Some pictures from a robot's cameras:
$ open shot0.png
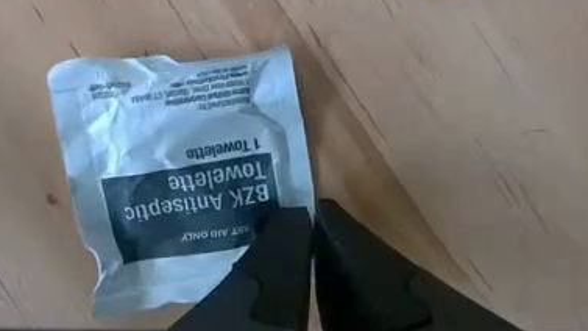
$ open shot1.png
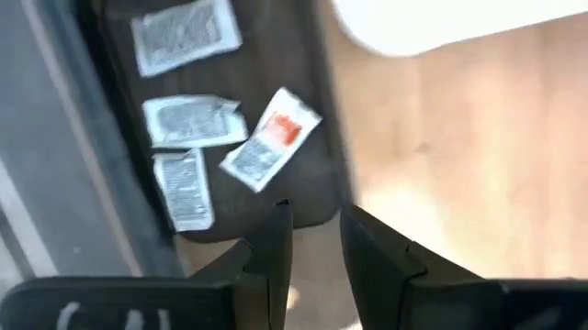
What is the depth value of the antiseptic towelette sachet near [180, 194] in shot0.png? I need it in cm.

9.3

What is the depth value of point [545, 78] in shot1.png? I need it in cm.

16.2

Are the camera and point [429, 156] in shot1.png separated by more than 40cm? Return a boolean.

False

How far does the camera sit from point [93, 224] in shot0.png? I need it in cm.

9.4

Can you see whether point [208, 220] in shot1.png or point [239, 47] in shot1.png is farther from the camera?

point [208, 220] in shot1.png

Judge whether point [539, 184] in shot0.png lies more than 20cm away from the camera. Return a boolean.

False

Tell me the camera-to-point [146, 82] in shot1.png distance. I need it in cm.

17.5

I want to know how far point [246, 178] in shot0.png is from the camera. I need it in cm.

9.3

